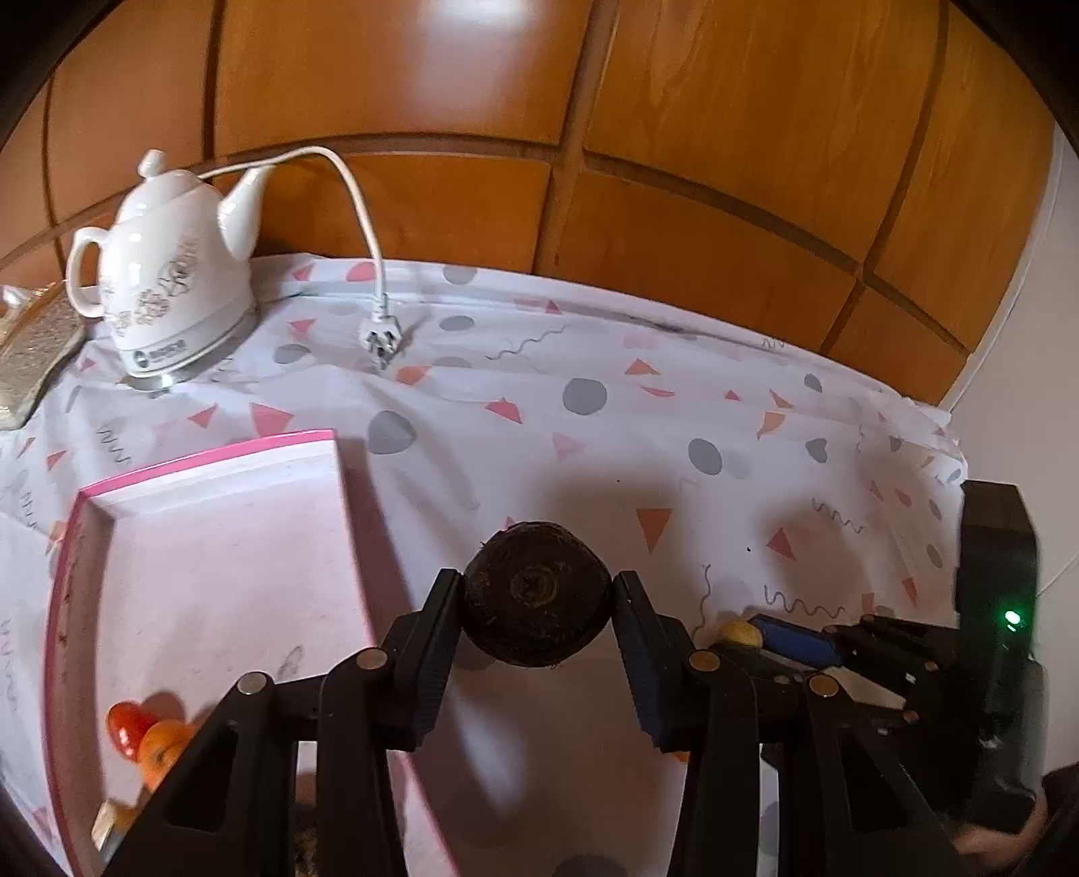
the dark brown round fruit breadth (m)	0.039
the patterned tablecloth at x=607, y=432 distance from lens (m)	0.279
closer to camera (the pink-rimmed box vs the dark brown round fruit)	dark brown round fruit
